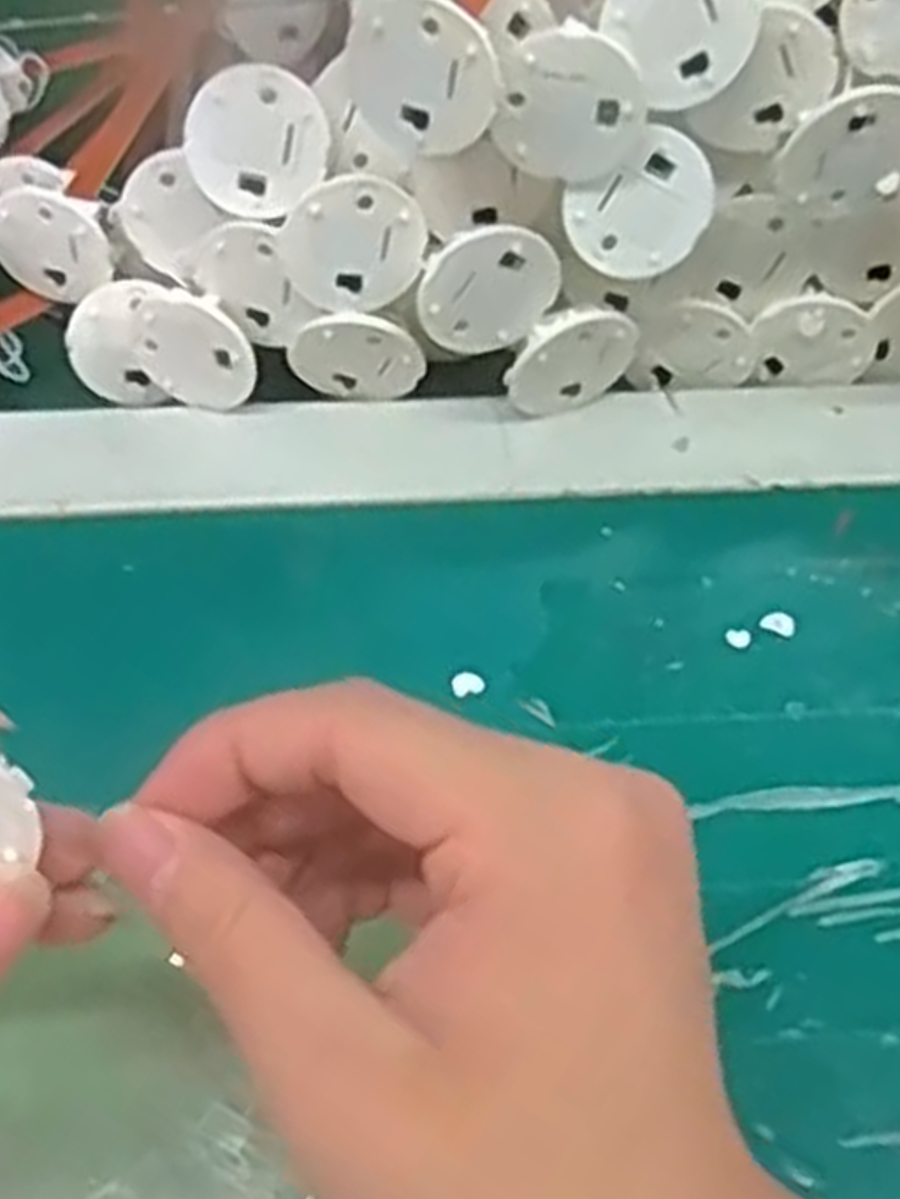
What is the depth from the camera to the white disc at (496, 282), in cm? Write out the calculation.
Opposite edges: (416, 290), (558, 289)
Real size parallel to the image plane ≈ 3.8 cm
Size in the image = √((558 - 416)² + (290 - 289)²) = 142 px
Focal length ≈ 1400 px
Depth = focal length × real size / size in the image = 1400 × 3.8 / 142 = 37.5 cm
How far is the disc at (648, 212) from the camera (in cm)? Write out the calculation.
Opposite edges: (580, 259), (707, 159)
Real size parallel to the image plane ≈ 4.2 cm
Size in the image = √((707 - 580)² + (259 - 159)²) = 162 px
Depth = focal length × real size / size in the image = 1400 × 4.2 / 162 = 36.3 cm
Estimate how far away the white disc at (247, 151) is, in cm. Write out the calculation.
Opposite edges: (256, 63), (256, 220)
Real size parallel to the image plane ≈ 4.2 cm
Size in the image = 220 - 63 = 157 px
Depth = focal length × real size / size in the image = 1400 × 4.2 / 157 = 37.5 cm
